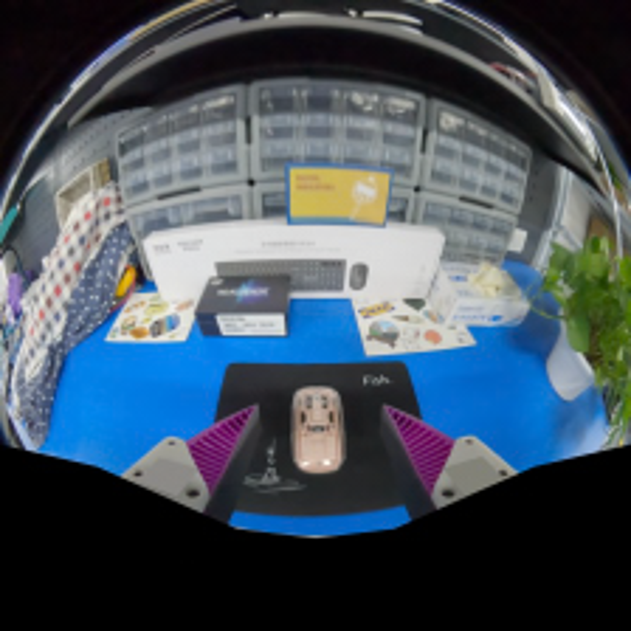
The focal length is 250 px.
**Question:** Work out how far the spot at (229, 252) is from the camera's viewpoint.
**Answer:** 0.38 meters

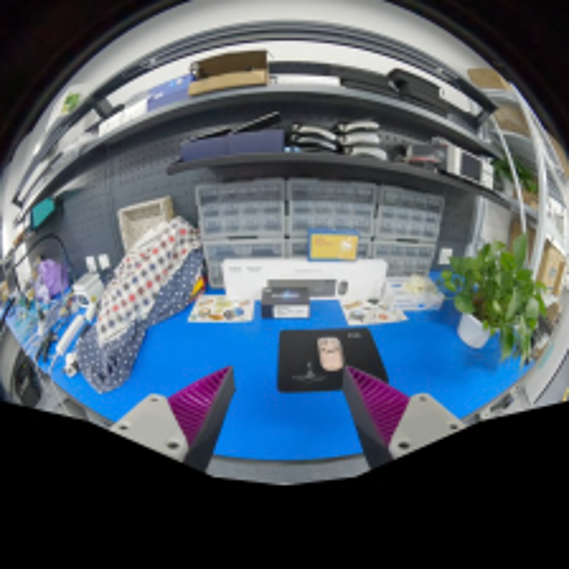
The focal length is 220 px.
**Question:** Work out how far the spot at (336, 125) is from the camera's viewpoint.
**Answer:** 0.51 meters

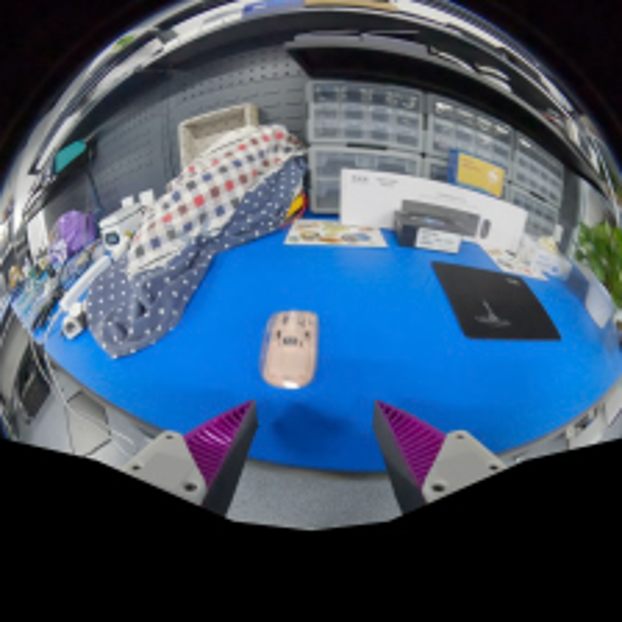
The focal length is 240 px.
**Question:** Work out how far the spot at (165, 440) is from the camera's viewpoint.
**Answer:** 0.09 meters

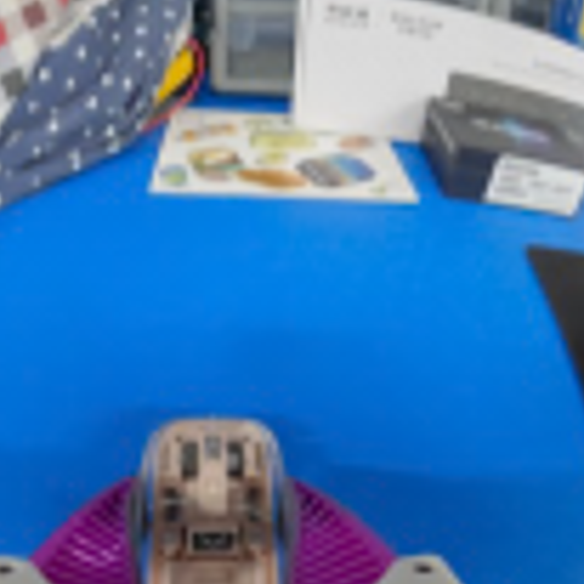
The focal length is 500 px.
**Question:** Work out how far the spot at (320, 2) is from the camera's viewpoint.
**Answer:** 0.37 meters

